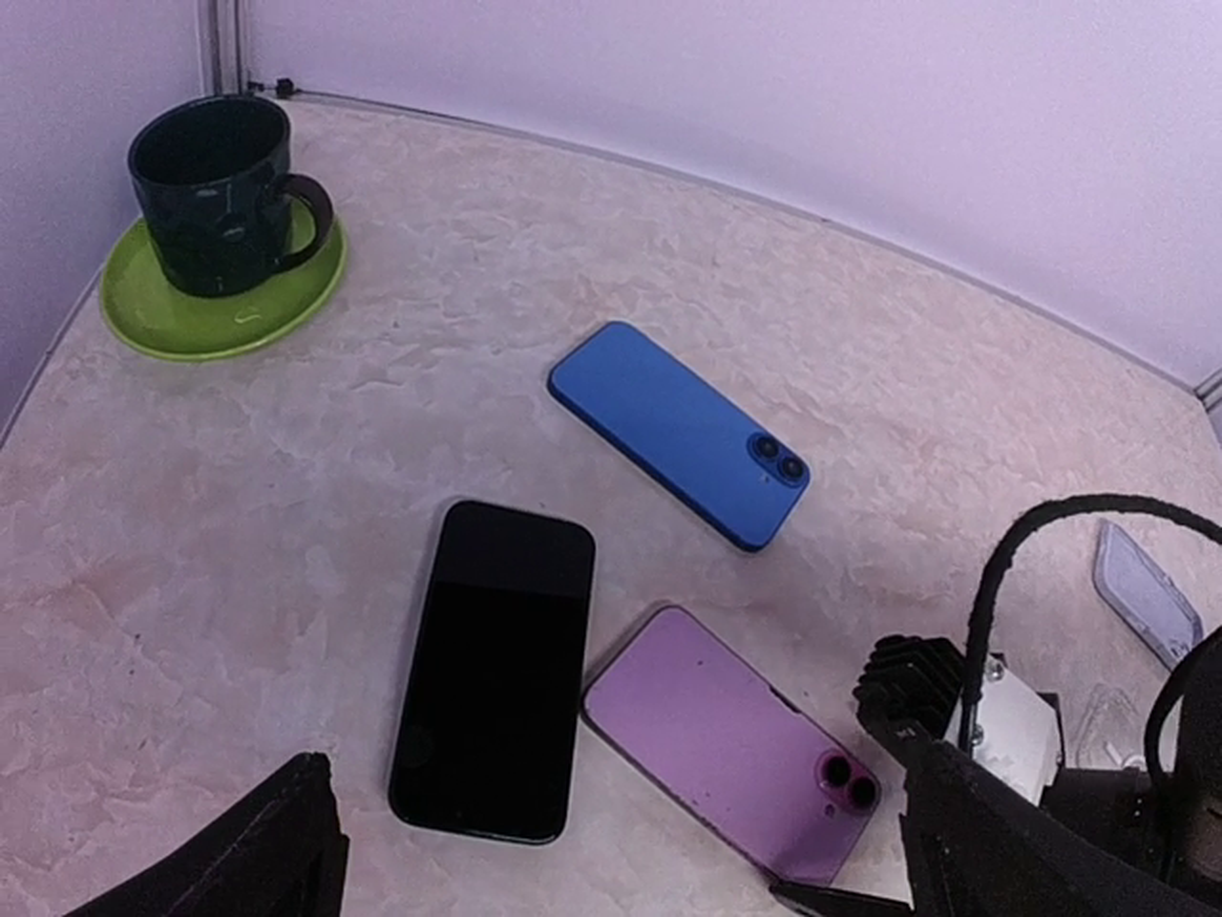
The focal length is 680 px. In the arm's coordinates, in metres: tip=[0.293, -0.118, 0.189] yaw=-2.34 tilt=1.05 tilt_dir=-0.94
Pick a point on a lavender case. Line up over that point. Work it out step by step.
Lavender case: at (680, 705)
Spot straight below the gripper: (494, 823)
Error right in the picture ≈ 0.081 m
Error up in the picture ≈ 0.054 m
Picture right, in the arm's axes = (cos(yaw), sin(yaw)) = (cos(-2.34), sin(-2.34)) = (-0.696, -0.718)
Picture up, in the arm's axes = (-sin(yaw), cos(yaw)) = (0.718, -0.696)
Move = error right × picture right + error up × picture up = 0.081 × (-0.696, -0.718) + 0.054 × (0.718, -0.696) = (-0.018, -0.096) m
Target = tip + move = (0.293, -0.118) + (-0.018, -0.096) = (0.275, -0.214) m
Length of the move = √((-0.018)² + (-0.096)²) = 0.098 m
Lined up before moving (within 0.02 m)? 0.098 ≥ 0.02, so no
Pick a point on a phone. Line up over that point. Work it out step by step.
Phone: at (482, 768)
Spot straight below the gripper: (494, 823)
Error right in the picture ≈ -0.006 m
Error up in the picture ≈ 0.022 m
Picture right, in the arm's axes = (cos(yaw), sin(yaw)) = (cos(-2.34), sin(-2.34)) = (-0.696, -0.718)
Picture up, in the arm's axes = (-sin(yaw), cos(yaw)) = (0.718, -0.696)
Move = error right × picture right + error up × picture up = -0.006 × (-0.696, -0.718) + 0.022 × (0.718, -0.696) = (0.020, -0.011) m
Target = tip + move = (0.293, -0.118) + (0.020, -0.011) = (0.313, -0.129) m
Length of the move = √(0.020² + (-0.011)²) = 0.023 m
Lined up before moving (within 0.02 m)? 0.023 ≥ 0.02, so no
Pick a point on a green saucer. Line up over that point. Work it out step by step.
Green saucer: at (167, 323)
Spot straight below the gripper: (494, 823)
Error right in the picture ≈ -0.203 m
Error up in the picture ≈ 0.227 m
Picture right, in the arm's axes = (cos(yaw), sin(yaw)) = (cos(-2.34), sin(-2.34)) = (-0.696, -0.718)
Picture up, in the arm's axes = (-sin(yaw), cos(yaw)) = (0.718, -0.696)
Move = error right × picture right + error up × picture up = -0.203 × (-0.696, -0.718) + 0.227 × (0.718, -0.696) = (0.304, -0.012) m
Target = tip + move = (0.293, -0.118) + (0.304, -0.012) = (0.597, -0.130) m
Length of the move = √(0.304² + (-0.012)²) = 0.304 m
Lined up before moving (within 0.02 m)? 0.304 ≥ 0.02, so no
